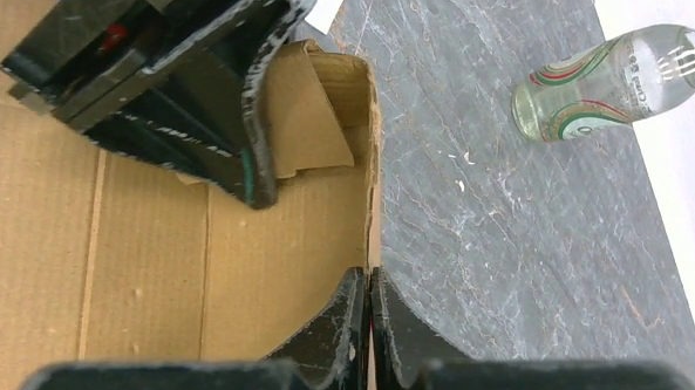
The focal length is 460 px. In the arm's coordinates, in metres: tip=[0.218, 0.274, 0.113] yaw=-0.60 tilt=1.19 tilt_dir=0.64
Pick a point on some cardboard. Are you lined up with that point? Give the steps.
Cardboard: pixel (134, 264)
Going straight down, the gripper lands at: (290, 287)
Offset right in the image ≈ -0.053 m
Offset up in the image ≈ 0.009 m
Image right, in the arm's axes = (cos(yaw), sin(yaw)) = (cos(-0.60), sin(-0.60)) = (0.825, -0.565)
Image up, in the arm's axes = (-sin(yaw), cos(yaw)) = (0.565, 0.825)
Move = offset right × image right + offset up × image up = -0.053 × (0.825, -0.565) + 0.009 × (0.565, 0.825) = (-0.039, 0.037) m
New position = tip + move = (0.218, 0.274) + (-0.039, 0.037) = (0.179, 0.311) m
Length of the move = √((-0.039)² + 0.037²) = 0.054 m
Lined up (within 0.02 m)? 0.054 ≥ 0.02, so no
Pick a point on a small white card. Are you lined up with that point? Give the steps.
Small white card: pixel (332, 1)
Going straight down, the gripper lands at: (290, 287)
Offset right in the image ≈ 0.047 m
Offset up in the image ≈ 0.179 m
Image right, in the arm's axes = (cos(yaw), sin(yaw)) = (cos(-0.60), sin(-0.60)) = (0.825, -0.565)
Image up, in the arm's axes = (-sin(yaw), cos(yaw)) = (0.565, 0.825)
Move = offset right × image right + offset up × image up = 0.047 × (0.825, -0.565) + 0.179 × (0.565, 0.825) = (0.140, 0.121) m
New position = tip + move = (0.218, 0.274) + (0.140, 0.121) = (0.358, 0.395) m
Length of the move = √(0.140² + 0.121²) = 0.185 m
Lined up (within 0.02 m)? 0.185 ≥ 0.02, so no
